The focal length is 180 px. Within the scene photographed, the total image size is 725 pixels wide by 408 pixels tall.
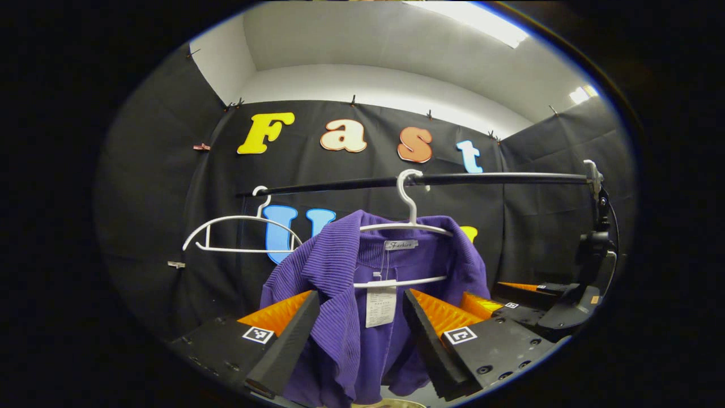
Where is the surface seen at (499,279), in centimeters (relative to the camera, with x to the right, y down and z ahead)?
(80.3, 48.3, 75.2)

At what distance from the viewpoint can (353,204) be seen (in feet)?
2.555

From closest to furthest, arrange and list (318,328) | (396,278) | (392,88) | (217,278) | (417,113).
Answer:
(318,328), (396,278), (217,278), (417,113), (392,88)

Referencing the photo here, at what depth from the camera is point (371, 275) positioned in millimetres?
252

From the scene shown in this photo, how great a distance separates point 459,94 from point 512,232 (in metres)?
1.619

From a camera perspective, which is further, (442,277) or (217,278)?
(217,278)

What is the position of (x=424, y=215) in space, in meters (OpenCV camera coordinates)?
(0.286, 0.048, 0.800)

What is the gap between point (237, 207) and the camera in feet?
2.339

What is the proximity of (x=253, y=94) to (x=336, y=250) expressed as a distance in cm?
164.2

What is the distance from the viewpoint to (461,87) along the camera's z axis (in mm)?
1423

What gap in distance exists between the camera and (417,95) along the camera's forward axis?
4.342 feet

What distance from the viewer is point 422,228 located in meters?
0.263

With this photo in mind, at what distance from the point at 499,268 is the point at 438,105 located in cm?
156.1

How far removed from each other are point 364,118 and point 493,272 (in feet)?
4.111

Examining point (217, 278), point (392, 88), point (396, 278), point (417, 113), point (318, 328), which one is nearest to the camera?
point (318, 328)

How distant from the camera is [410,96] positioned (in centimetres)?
130.5

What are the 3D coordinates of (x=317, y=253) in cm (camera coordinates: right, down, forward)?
(-5.1, 6.1, 19.5)

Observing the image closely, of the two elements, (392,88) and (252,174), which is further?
(392,88)

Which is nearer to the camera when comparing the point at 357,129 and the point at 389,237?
the point at 389,237

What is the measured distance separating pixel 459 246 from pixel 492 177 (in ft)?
0.430

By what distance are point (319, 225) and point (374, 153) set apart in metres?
0.466

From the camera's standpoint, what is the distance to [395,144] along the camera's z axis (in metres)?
0.882

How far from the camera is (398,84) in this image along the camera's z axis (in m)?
1.355
